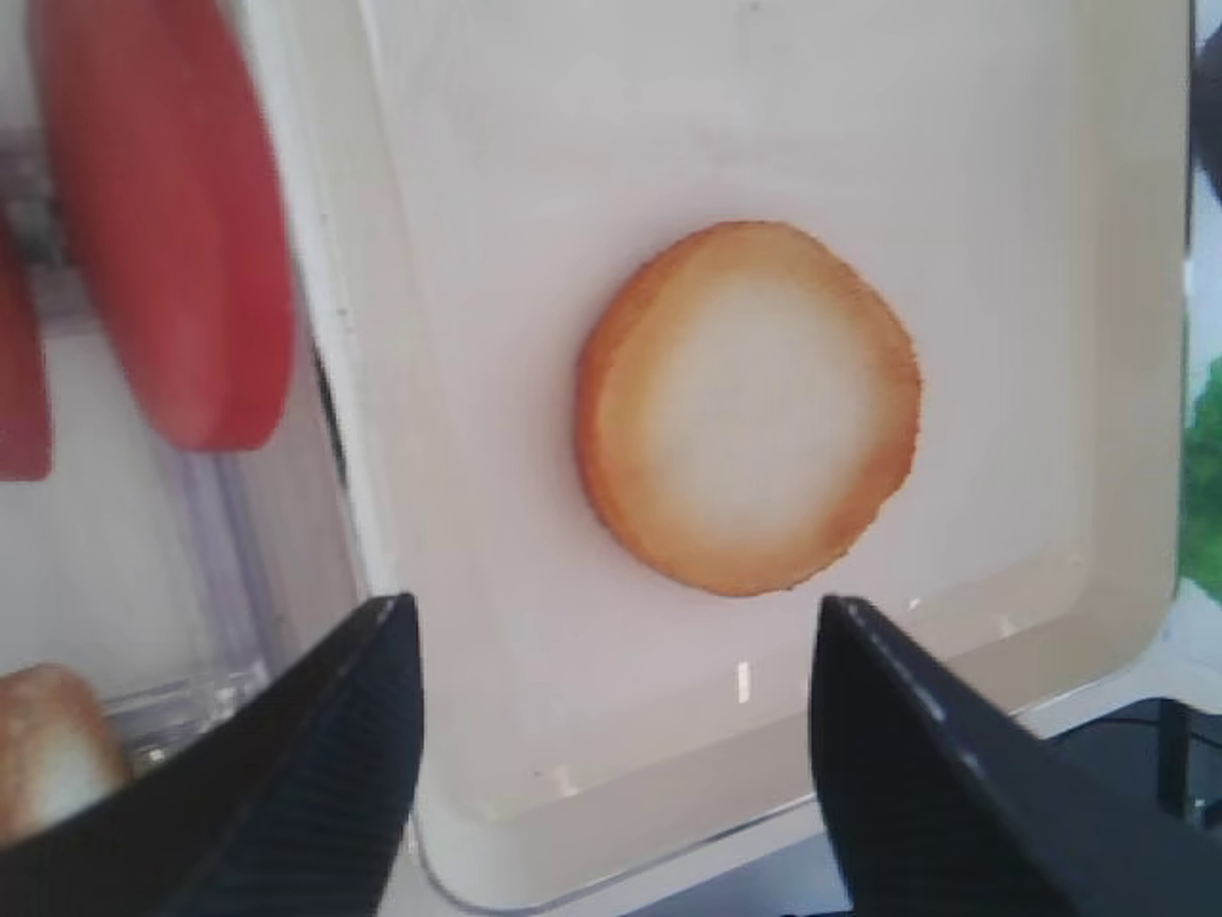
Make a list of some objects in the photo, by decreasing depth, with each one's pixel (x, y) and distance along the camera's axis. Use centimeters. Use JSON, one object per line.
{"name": "orange round object", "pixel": [749, 405], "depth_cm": 23.6}
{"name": "clear plastic container", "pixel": [176, 583], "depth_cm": 20.1}
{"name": "red plastic object", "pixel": [25, 423], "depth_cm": 14.0}
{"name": "red plastic object", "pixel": [163, 165], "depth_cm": 11.9}

